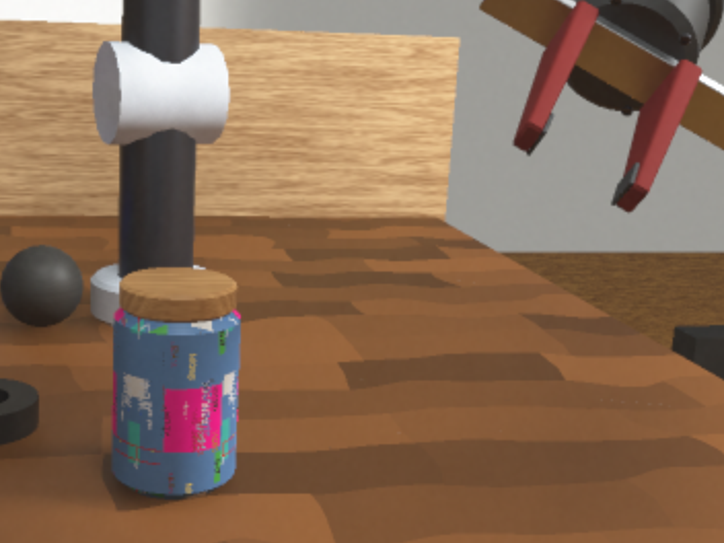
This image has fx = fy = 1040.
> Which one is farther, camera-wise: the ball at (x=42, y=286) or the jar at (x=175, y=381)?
The ball.
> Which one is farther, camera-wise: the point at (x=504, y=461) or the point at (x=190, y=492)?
The point at (x=504, y=461).
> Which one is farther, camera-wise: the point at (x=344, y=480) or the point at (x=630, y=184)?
The point at (x=344, y=480).
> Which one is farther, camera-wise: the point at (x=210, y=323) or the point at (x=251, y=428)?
The point at (x=251, y=428).
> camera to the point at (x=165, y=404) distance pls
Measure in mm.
537 mm.
